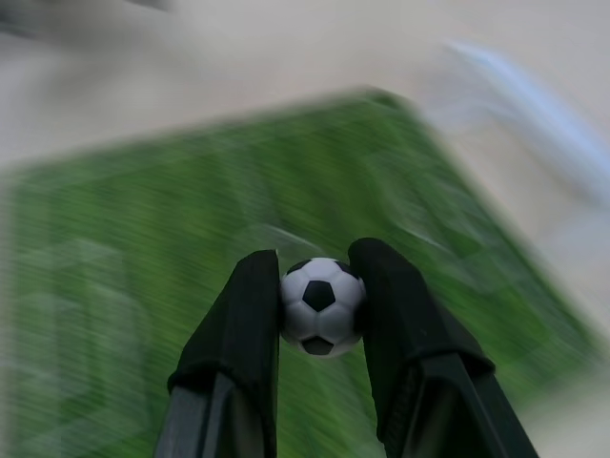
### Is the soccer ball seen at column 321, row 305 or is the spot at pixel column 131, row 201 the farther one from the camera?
spot at pixel column 131, row 201

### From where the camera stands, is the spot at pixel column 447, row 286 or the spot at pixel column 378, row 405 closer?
spot at pixel column 378, row 405

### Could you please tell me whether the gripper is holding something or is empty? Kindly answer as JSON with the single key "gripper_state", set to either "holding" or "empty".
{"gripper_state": "holding"}

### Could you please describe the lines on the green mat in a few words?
Pale markings like a football pitch

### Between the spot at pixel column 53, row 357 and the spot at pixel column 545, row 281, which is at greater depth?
spot at pixel column 545, row 281

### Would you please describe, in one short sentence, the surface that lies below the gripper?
A green mat lies on a pale, blurry surface.

